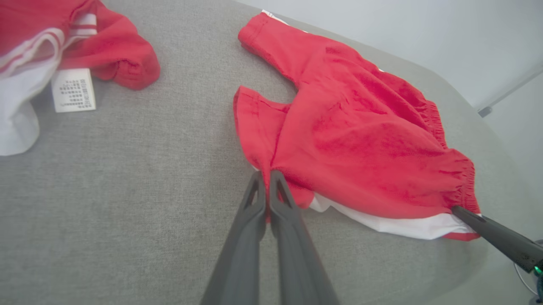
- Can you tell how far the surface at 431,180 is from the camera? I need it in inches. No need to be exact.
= 9
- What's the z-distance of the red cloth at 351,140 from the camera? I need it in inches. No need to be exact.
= 8
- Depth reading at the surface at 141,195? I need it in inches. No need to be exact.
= 6
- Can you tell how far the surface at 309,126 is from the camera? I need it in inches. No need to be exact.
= 8
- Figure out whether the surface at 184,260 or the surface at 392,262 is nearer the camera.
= surface at 184,260
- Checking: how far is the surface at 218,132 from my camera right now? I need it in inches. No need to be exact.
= 7
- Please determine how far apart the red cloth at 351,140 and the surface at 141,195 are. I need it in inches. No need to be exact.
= 7
